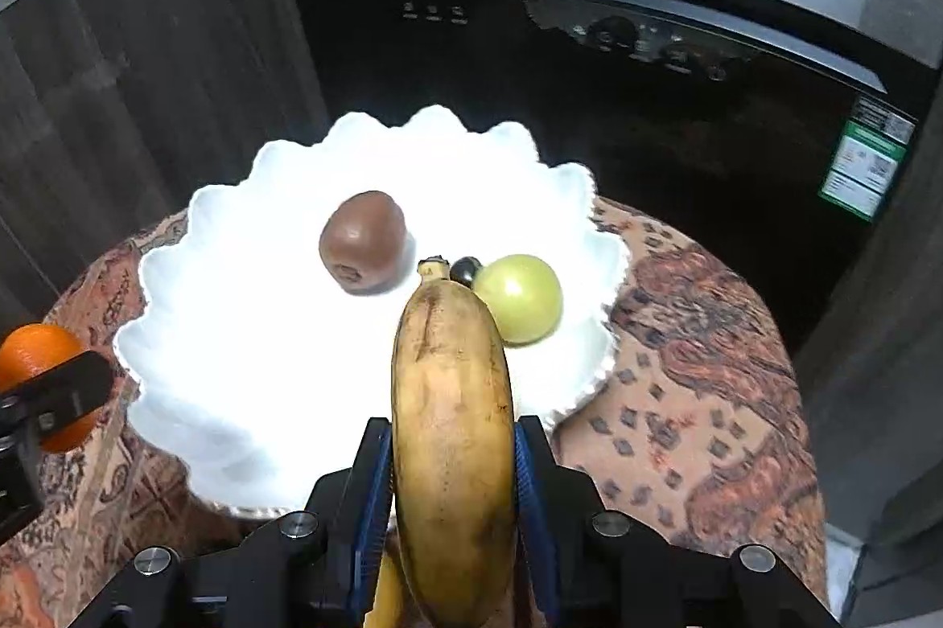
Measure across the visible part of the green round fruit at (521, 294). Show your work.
True size: about 4.7 cm
Opposite edges: (500, 258), (546, 335)
Size in the image = sqrt((546 - 500)^2 + (335 - 258)^2) = 90 px
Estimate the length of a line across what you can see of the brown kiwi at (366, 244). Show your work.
True size: about 5.5 cm
Opposite edges: (324, 266), (406, 225)
Size in the image = sqrt((406 - 324)^2 + (266 - 225)^2) = 92 px
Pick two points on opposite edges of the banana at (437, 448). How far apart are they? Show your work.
True size: about 2.7 cm
Opposite edges: (393, 449), (514, 448)
Size in the image = sqrt((514 - 393)^2 + (449 - 448)^2) = 121 px
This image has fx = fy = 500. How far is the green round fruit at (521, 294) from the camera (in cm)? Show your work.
Distance = focal length * true size / size in the image = 500 * 4.7 / 90 = 26.1 cm
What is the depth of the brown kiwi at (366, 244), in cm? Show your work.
Distance = focal length * true size / size in the image = 500 * 5.5 / 92 = 29.9 cm
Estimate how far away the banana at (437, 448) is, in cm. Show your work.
Distance = focal length * true size / size in the image = 500 * 2.7 / 121 = 11.2 cm
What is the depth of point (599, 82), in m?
0.34
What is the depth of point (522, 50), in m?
0.36
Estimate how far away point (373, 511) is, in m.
0.08
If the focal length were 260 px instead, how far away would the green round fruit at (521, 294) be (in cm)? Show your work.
Distance = focal length * true size / size in the image = 260 * 4.7 / 90 = 13.6 cm
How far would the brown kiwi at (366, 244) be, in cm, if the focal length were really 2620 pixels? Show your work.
Distance = focal length * true size / size in the image = 2620 * 5.5 / 92 = 156.6 cm
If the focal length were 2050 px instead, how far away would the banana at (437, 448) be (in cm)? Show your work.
Distance = focal length * true size / size in the image = 2050 * 2.7 / 121 = 45.7 cm
